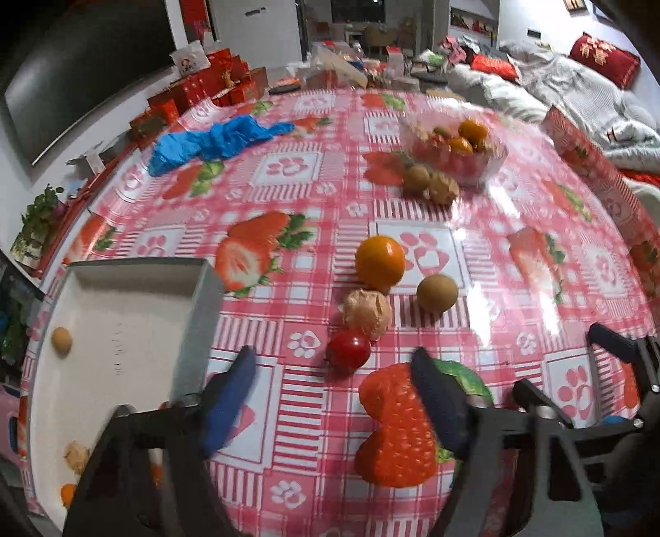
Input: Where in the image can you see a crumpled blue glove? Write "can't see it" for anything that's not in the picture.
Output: (214, 141)
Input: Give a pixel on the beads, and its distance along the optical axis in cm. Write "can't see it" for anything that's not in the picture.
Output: can't see it
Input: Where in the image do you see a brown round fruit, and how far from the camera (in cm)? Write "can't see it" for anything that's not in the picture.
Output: (437, 293), 15 centimeters
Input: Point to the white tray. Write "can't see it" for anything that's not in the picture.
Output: (123, 314)
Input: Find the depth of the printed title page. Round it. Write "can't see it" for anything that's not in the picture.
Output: can't see it
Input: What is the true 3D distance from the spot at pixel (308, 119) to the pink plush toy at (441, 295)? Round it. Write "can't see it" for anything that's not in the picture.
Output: can't see it
